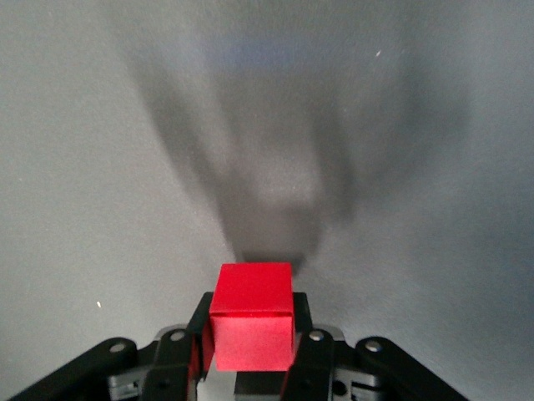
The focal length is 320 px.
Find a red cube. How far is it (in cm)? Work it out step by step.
Location: (251, 309)
Edges: (251, 263), (251, 370)
Span in the image = 370 - 263 = 107 px
Physical span ~ 4.6 cm
Depth = focal length * physical span / span in the image = 320 * 4.6 / 107 = 13.8 cm
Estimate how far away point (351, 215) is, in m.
0.160
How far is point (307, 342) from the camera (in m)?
0.113
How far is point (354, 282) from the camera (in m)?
0.179
